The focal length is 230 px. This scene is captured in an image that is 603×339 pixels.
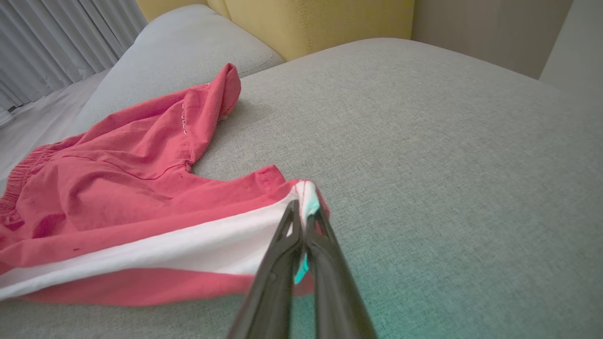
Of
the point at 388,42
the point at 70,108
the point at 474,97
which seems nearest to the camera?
the point at 474,97

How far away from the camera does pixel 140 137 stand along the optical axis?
0.243 meters

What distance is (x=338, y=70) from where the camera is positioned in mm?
314

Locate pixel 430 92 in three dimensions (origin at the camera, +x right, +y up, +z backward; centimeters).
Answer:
(13.2, 9.9, -23.6)

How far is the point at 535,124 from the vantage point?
18.6cm

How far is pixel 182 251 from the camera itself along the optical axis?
0.392 ft

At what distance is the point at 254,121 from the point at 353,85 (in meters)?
0.123

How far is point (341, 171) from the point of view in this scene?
7.25 inches

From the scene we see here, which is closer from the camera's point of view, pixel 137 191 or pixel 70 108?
pixel 137 191

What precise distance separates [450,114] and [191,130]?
246mm

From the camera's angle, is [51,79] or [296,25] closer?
[296,25]

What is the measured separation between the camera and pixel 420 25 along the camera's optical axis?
54.1cm

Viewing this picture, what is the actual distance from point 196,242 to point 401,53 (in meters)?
0.355

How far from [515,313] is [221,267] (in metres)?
0.153

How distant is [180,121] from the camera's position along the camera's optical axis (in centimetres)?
25.5

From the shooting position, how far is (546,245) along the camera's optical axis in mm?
128

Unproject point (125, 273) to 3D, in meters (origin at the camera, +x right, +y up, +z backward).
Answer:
(-0.101, -0.049, -0.130)

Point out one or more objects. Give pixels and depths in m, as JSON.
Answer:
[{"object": "yellow backrest", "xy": [321, 19], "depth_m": 0.479}, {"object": "grey curtain", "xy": [57, 42], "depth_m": 2.466}]
